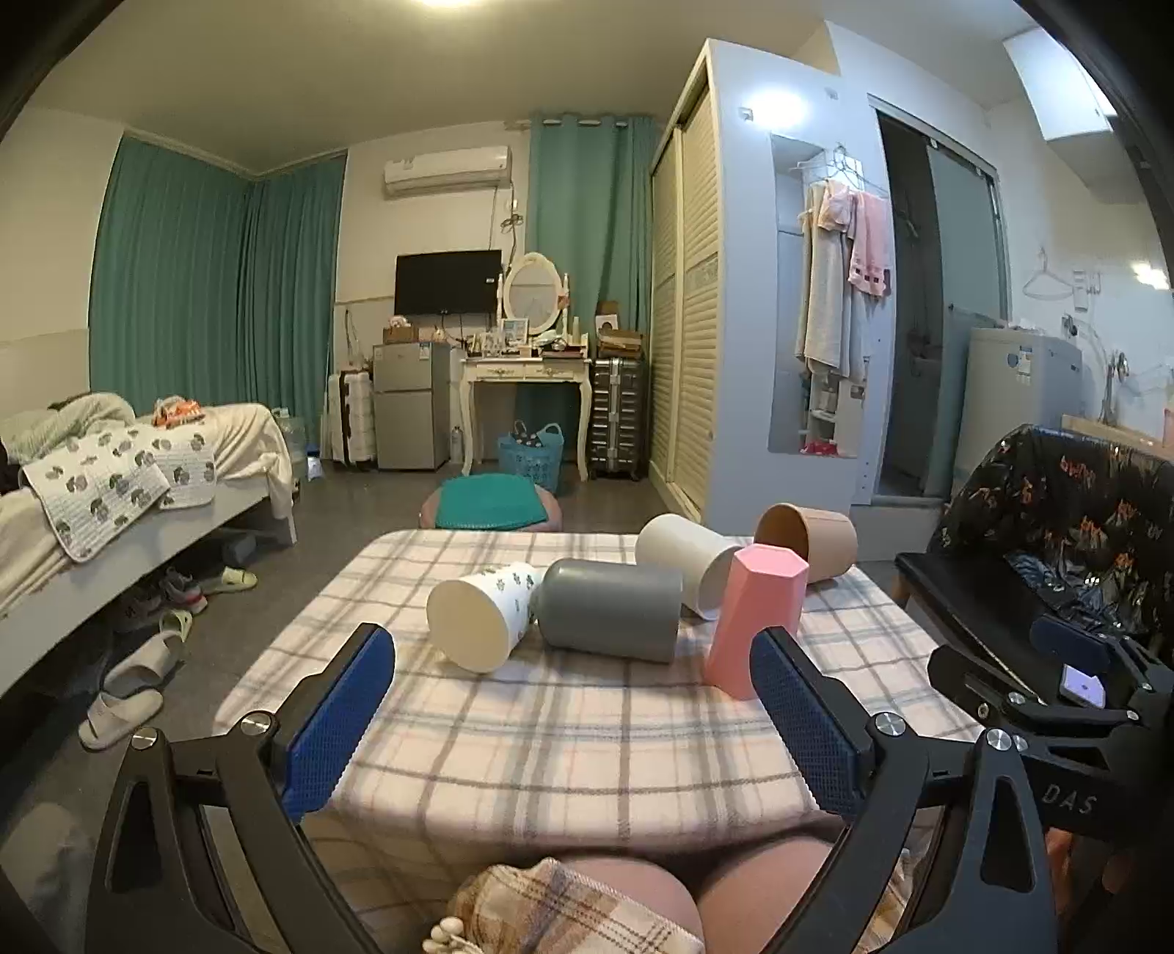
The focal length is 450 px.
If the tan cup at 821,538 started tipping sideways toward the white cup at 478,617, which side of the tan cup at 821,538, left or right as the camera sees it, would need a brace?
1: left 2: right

1: left

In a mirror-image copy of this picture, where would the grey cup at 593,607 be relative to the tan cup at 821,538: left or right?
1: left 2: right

2: right

